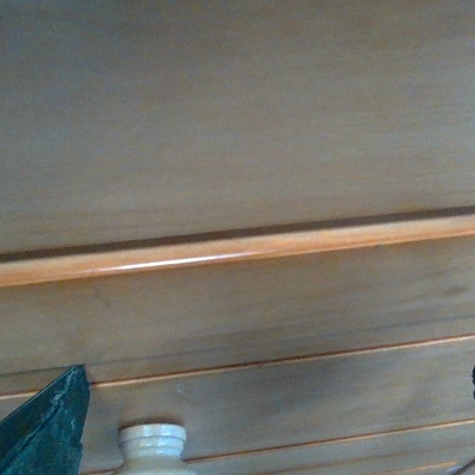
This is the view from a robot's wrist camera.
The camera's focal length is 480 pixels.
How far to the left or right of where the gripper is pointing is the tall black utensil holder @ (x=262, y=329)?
not in this picture
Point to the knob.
(x=150, y=466)
